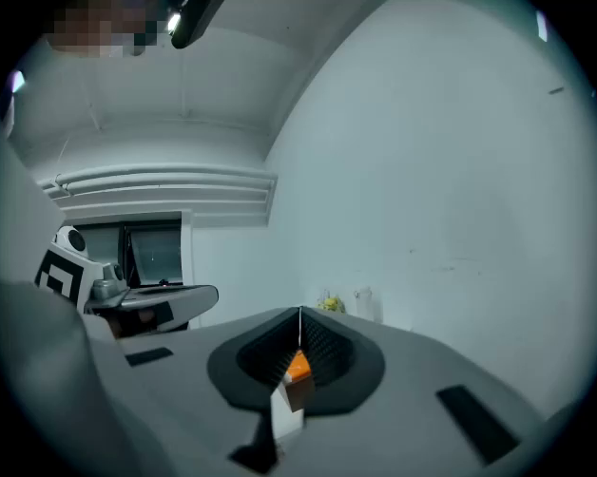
Not the pixel distance, the real one: how far is pixel column 328, row 157 from pixel column 278, row 108? Answer in m. A rough figure will do. 1.4 m
Camera-to-pixel column 278, row 108 range? Answer in m. A rough figure will do. 1.4 m
Please tell me the depth of pixel column 299, row 266 as seen from the camera. Answer in m. A rough figure will do. 1.1 m
